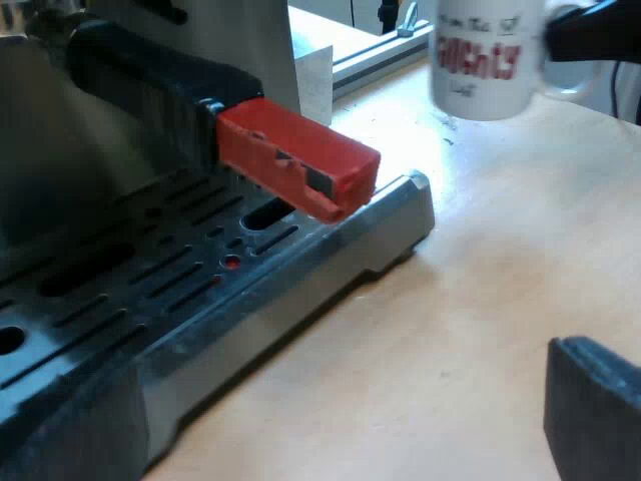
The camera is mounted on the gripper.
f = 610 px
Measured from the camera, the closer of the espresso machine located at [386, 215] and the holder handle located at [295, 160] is the holder handle.
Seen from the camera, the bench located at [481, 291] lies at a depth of 40.7cm.
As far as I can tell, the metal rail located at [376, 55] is 64.9cm from the camera.
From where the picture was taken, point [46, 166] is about 32.7cm away.
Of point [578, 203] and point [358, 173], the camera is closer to point [358, 173].
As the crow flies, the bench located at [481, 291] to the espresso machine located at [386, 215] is 8.4cm.
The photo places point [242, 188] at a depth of 39.4cm.
